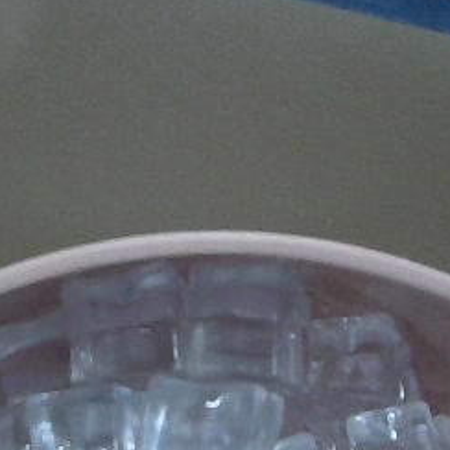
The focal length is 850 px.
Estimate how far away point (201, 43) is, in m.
0.231
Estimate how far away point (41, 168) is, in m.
0.232
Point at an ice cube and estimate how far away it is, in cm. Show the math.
Pixel: (120, 316)
Edge pixels: (67, 325), (174, 325)
Size in the image = 174 - 67 = 107 px
Real size ≈ 2.2 cm
Distance from the camera = focal length * real size / size in the image = 850 * 2.2 / 107 = 17.5 cm
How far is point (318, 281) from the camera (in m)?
0.174
